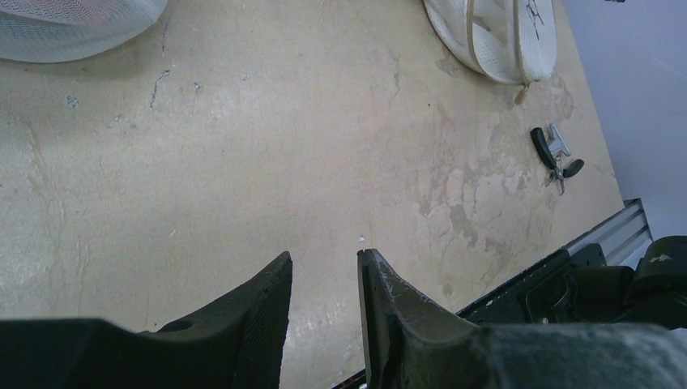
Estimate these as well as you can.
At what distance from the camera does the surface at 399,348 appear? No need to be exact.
7 cm.
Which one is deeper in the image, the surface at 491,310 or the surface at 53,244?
The surface at 491,310, by depth.
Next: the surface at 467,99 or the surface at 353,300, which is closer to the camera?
The surface at 353,300 is in front.
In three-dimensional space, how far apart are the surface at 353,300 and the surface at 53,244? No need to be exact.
My estimate is 19 cm.
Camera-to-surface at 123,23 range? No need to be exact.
Maybe 18 cm.
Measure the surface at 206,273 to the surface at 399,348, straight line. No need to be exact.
18 cm or so.
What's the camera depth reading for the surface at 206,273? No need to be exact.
Approximately 22 cm.
